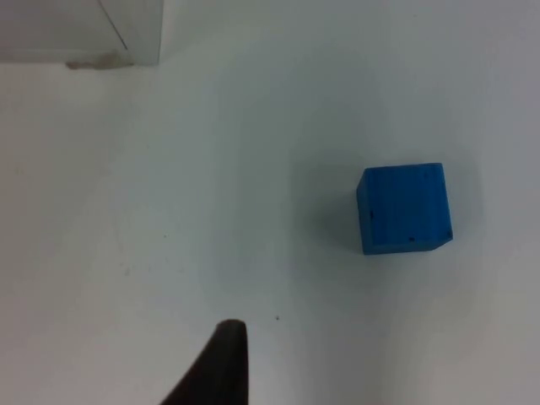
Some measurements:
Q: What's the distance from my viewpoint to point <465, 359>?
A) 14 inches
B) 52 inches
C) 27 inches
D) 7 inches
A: A)
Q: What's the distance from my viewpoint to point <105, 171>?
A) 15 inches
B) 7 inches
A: A)
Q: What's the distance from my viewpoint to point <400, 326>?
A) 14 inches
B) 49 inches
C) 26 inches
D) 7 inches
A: A)
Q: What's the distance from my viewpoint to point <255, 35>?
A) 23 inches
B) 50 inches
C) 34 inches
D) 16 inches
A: D)
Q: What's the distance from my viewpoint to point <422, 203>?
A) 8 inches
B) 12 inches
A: B)
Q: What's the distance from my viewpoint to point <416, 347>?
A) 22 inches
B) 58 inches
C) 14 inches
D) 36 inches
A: C)
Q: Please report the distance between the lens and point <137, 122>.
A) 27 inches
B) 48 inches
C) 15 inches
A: C)
